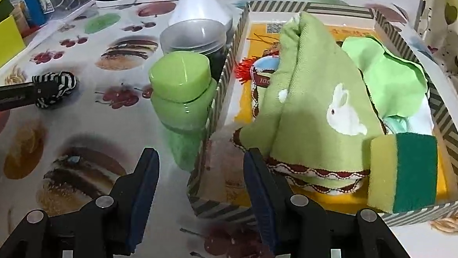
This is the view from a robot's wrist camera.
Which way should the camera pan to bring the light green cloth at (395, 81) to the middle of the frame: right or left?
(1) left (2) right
(2) right

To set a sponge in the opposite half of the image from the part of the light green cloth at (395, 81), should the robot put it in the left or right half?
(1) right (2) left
(2) left

